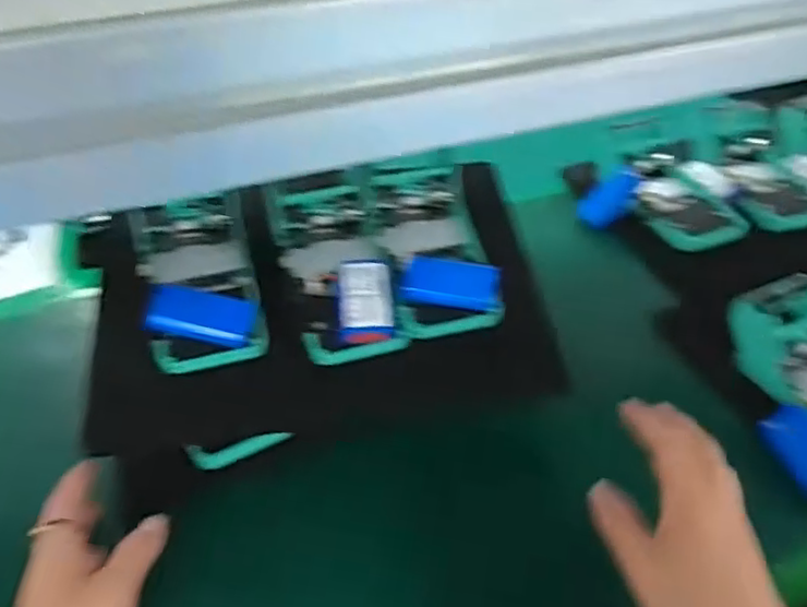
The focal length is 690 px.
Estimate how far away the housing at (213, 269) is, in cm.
52.5
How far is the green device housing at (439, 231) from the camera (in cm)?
55.7
